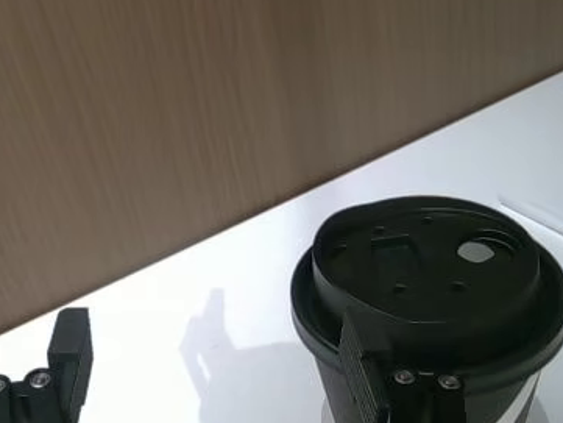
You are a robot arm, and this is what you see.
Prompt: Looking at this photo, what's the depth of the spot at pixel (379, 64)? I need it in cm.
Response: About 45.7 centimeters.

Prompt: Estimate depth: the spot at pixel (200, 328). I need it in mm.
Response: About 374 millimeters.

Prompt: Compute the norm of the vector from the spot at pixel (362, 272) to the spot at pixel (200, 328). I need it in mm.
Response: About 198 millimeters.

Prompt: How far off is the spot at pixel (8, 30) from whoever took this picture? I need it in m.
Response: About 0.302 meters.

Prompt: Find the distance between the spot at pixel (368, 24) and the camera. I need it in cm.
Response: About 43.5 centimeters.

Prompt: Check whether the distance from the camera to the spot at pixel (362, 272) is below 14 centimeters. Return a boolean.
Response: False

